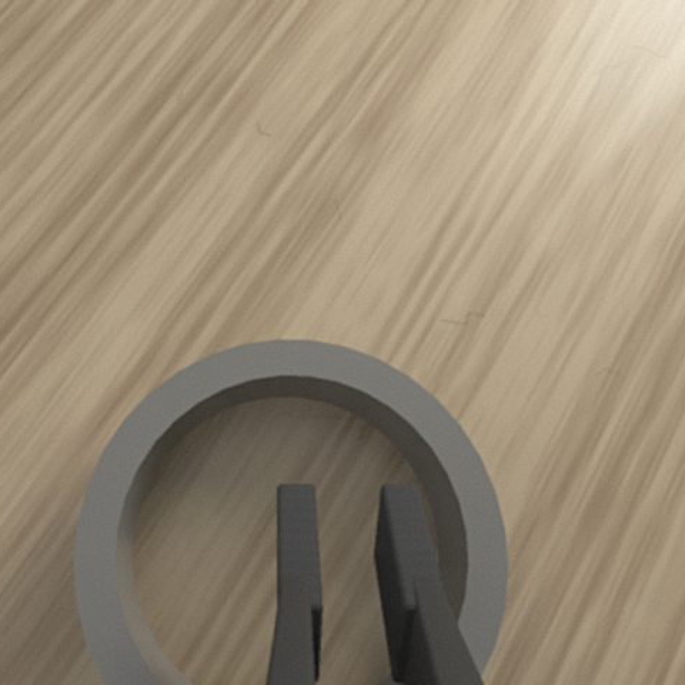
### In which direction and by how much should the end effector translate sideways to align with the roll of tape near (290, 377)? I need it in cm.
1.0 centimeters left.

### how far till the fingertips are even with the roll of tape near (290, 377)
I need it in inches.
Around 1.4 inches.

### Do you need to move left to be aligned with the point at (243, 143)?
Yes.

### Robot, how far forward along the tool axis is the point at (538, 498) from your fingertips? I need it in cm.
Around 3.3 centimeters.

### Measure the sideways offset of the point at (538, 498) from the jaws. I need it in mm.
54 millimeters right.

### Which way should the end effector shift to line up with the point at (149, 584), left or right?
Left.

